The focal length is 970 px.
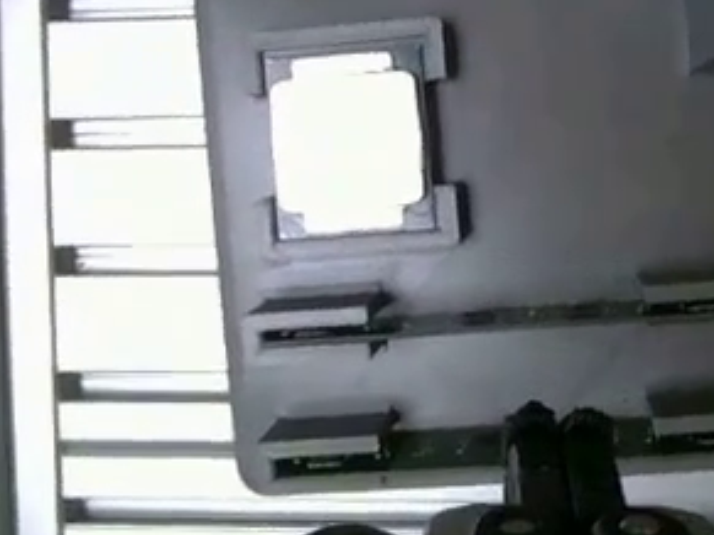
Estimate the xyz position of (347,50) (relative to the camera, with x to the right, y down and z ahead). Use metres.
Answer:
(-0.003, -0.061, 0.270)

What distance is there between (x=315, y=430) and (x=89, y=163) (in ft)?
0.36

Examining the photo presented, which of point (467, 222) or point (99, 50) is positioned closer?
point (467, 222)

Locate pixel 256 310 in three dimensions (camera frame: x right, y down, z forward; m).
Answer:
(-0.028, 0.012, 0.282)

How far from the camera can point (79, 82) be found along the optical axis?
30.9cm

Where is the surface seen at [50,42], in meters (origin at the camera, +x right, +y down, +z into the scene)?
(-0.095, -0.070, 0.310)

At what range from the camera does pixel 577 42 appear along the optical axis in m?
0.27

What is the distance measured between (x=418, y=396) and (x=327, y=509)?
0.165 ft

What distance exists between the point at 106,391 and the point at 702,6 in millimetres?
215

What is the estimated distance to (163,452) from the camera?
1.049ft

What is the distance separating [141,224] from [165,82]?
45 millimetres

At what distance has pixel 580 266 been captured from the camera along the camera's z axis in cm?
27.4

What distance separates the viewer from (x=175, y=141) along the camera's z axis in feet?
1.00

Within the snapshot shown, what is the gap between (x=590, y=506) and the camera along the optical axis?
12.6cm

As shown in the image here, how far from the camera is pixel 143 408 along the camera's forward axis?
319 millimetres

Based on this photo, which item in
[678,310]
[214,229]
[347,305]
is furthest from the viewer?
[214,229]

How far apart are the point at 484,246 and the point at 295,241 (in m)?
0.05

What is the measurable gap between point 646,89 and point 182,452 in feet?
0.59

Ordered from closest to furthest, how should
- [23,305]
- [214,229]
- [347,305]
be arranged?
1. [347,305]
2. [214,229]
3. [23,305]

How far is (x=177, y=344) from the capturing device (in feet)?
1.02

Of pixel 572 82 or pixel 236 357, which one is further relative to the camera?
pixel 236 357

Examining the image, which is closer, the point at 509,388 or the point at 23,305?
the point at 509,388

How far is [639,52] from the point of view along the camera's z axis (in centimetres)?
26.3
